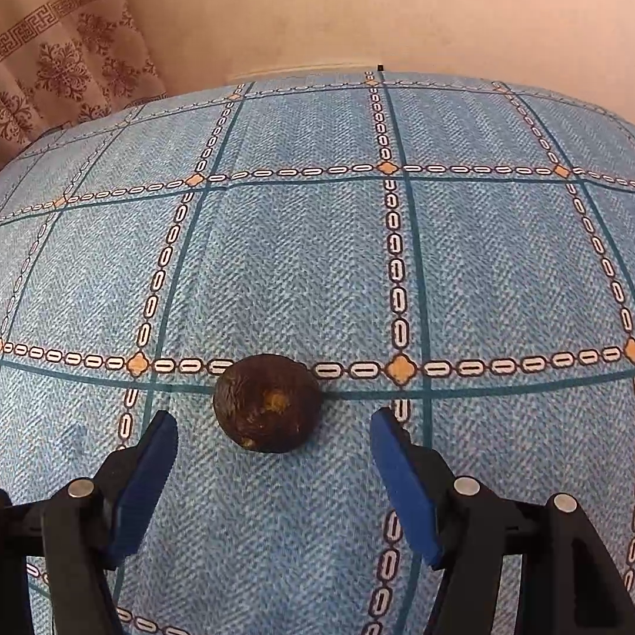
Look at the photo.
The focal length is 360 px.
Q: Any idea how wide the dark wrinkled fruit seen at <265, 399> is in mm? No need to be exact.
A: about 41 mm
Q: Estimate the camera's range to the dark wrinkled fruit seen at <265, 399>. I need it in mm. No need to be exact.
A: about 132 mm
